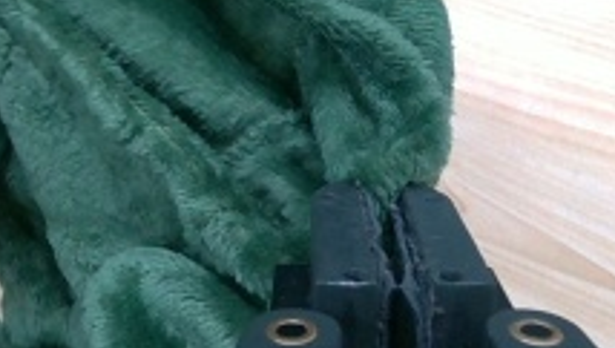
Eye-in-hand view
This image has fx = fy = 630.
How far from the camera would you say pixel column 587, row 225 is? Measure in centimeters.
24.8 centimeters.
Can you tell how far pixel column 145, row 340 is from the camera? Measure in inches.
Somewhere near 4.0 inches.
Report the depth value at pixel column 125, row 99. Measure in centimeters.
About 13.5 centimeters from the camera.
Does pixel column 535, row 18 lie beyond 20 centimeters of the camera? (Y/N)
Y
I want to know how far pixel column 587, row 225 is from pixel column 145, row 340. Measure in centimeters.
Estimated: 20.2 centimeters.
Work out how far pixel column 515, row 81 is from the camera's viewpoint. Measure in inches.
About 12.2 inches from the camera.
